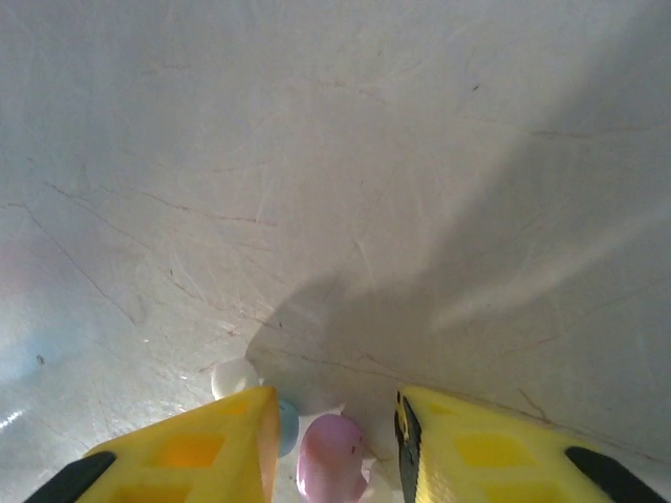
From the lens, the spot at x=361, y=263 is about 90 mm away.
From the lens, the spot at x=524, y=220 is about 74 mm away.
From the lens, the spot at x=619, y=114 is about 65 mm away.
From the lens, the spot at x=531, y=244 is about 75 mm away.
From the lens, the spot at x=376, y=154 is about 83 mm away.
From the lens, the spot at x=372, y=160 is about 84 mm away.
